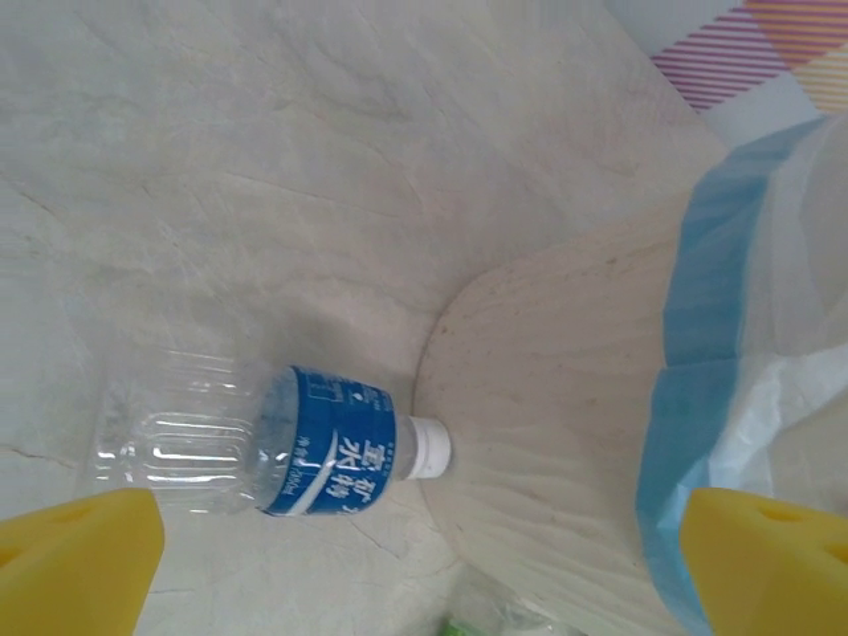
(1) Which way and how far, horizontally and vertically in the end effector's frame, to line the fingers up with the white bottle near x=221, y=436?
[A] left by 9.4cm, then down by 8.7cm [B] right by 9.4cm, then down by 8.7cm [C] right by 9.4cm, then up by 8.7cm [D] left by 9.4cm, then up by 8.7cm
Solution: A
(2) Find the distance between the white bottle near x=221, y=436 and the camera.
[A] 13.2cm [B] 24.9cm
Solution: B
